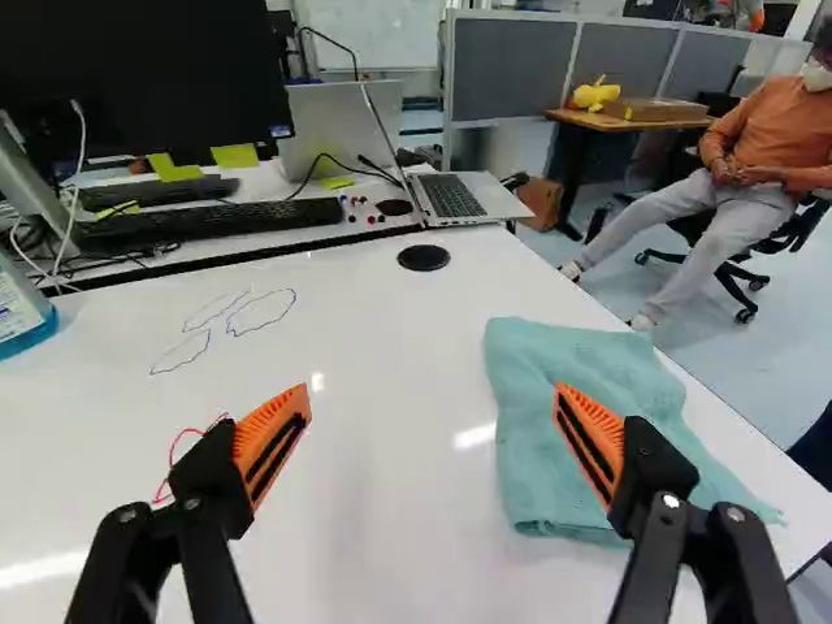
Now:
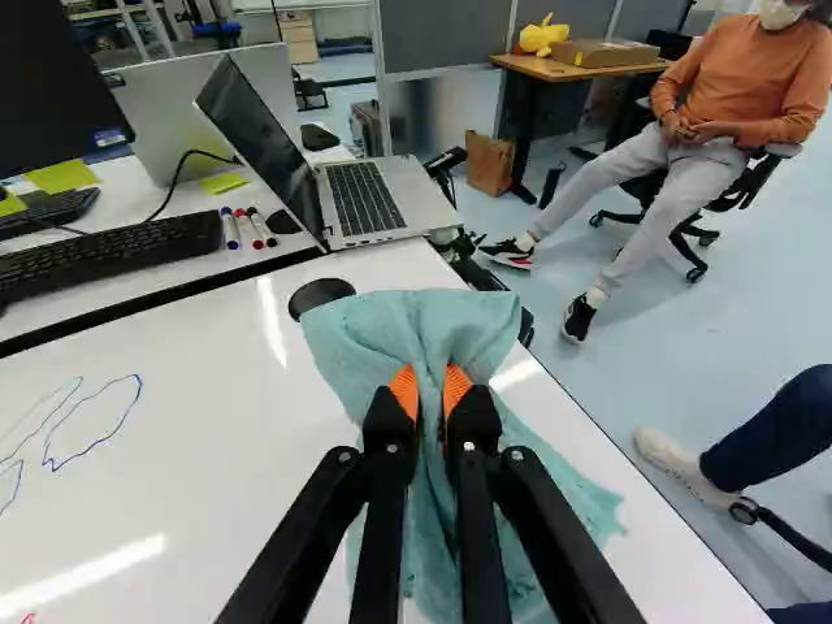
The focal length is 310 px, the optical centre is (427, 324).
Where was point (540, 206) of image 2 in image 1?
[585, 241]
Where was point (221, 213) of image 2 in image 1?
[340, 199]
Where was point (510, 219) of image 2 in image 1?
[557, 250]
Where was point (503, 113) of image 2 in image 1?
[553, 160]
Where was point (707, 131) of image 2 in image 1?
[756, 175]
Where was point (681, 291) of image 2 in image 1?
[732, 330]
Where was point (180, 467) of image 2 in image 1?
[333, 340]
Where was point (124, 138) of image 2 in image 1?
[289, 133]
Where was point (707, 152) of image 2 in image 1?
[756, 195]
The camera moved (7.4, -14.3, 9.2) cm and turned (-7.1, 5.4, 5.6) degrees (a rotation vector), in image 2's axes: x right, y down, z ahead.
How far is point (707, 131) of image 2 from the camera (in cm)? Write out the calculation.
Same point in image 1: (756, 175)
Lens distortion: too large to triangulate
Estimated depth: about 115.9 cm
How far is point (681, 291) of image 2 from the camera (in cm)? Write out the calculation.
Same point in image 1: (732, 330)
Lens distortion: small
Without the rotation = (732, 330) rotated by (7.1, -5.4, -5.6) degrees = (679, 266)
Parallax in y = 266 - 291 = -25 px
Pixels from centre = 266 - 324 = -58 px
Depth = (focal length * move down - pixels from centre * move ahead) / parallax = (310 * (-14.3) - (-58) * 9.2) / (-25) = (-4433 - (-533.6)) / (-25) = -3899.4 / (-25) = 156.0 cm
